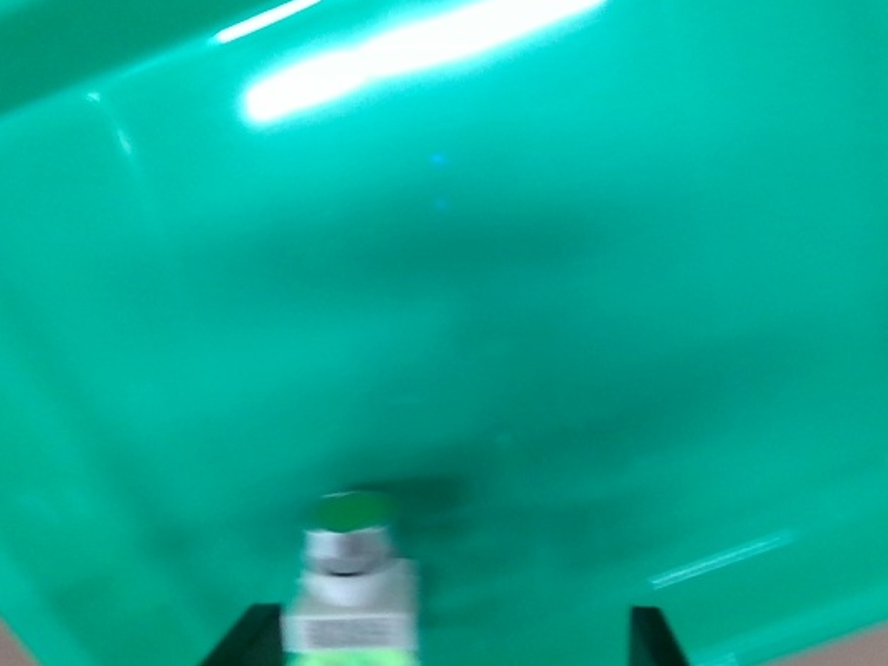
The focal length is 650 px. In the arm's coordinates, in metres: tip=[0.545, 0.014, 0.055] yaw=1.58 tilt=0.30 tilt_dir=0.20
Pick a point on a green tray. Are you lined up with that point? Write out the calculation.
Green tray: at (623, 271)
Where the gripper would land: (456, 499)
Gap right in the picture: about 0.055 m
Gap up in the picture: about 0.076 m
Picture right, in the arm's axes = (cos(yaw), sin(yaw)) = (cos(1.58), sin(1.58)) = (-0.009, 1.000)
Picture up, in the arm's axes = (-sin(yaw), cos(yaw)) = (-1.000, -0.009)
Move = gap right * picture right + gap up * picture up = 0.055 * (-0.009, 1.000) + 0.076 * (-1.000, -0.009) = (-0.076, 0.054) m
New position = tip + move = (0.545, 0.014) + (-0.076, 0.054) = (0.469, 0.068) m
Distance to move = sqrt((-0.076)^2 + 0.054^2) = 0.093 m
Lined up (within 0.02 m)? 0.093 >= 0.02, so no
